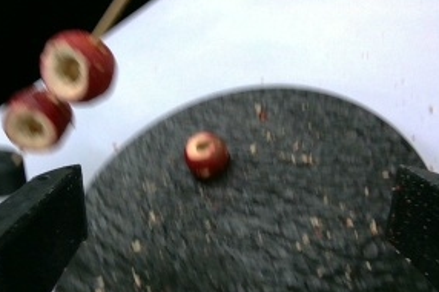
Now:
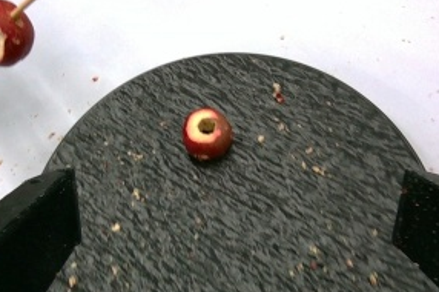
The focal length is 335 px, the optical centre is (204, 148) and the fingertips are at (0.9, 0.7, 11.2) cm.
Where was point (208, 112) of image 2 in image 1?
[203, 134]
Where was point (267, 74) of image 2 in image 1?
[250, 102]
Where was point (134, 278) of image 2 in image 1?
[155, 287]
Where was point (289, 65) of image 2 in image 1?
[266, 91]
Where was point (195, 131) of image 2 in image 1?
[193, 151]
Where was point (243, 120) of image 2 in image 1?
[236, 140]
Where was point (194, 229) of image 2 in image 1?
[205, 235]
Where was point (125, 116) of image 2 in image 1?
[137, 159]
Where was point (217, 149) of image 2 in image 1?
[215, 164]
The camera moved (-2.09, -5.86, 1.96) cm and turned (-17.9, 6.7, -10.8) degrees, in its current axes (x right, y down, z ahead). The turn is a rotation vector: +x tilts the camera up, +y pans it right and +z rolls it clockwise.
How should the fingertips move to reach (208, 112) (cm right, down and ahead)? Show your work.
In image 1: (203, 134)
Lens distortion: small
Without the rotation = (203, 134) rotated by (17.9, -6.7, 10.8) degrees = (175, 20)
Parallax in y = 20 - 112 = -92 px
Pixels from centre = 20 - 148 = -128 px
Depth = (focal length × move down - pixels from centre × move ahead) / parallax = (335 × (-5.86) - (-128) × 1.96) / (-92) = (-1963.1 - (-250.88)) / (-92) = -1712.22 / (-92) = 18.6 cm
Right of the camera = (x - centre x) × depth / focal length = (208 - 204) × 18.6 / 335 = 0.2 cm
Down from the camera = (y - centre y) × depth / focal length = (112 - 148) × 18.6 / 335 = -2.0 cm
From the fingertips = (right, down, depth) - fingertips = (0.2, -2.0, 18.6) - (0.9, 0.7, 11.2) = (-0.7, -2.7, 7.4) cm
Between the fingers? no
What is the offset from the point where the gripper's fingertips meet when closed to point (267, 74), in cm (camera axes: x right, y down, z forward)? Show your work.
In image 1: (250, 102)
Lens distortion: small
Without the rotation = (250, 102) rotated by (17.9, -6.7, 10.8) degrees = (232, -5)
Parallax in y = -5 - 74 = -79 px
Pixels from centre = -5 - 148 = -153 px
Depth = (focal length × move down - pixels from centre × move ahead) / parallax = (335 × (-5.86) - (-153) × 1.96) / (-79) = (-1963.1 - (-299.88)) / (-79) = -1663.22 / (-79) = 21.1 cm
Right of the camera = (x - centre x) × depth / focal length = (267 - 204) × 21.1 / 335 = 4.0 cm
Down from the camera = (y - centre y) × depth / focal length = (74 - 148) × 21.1 / 335 = -4.7 cm
From the fingertips = (right, down, depth) - fingertips = (4.0, -4.7, 21.1) - (0.9, 0.7, 11.2) = (3.1, -5.4, 9.9) cm
Between the fingers? no
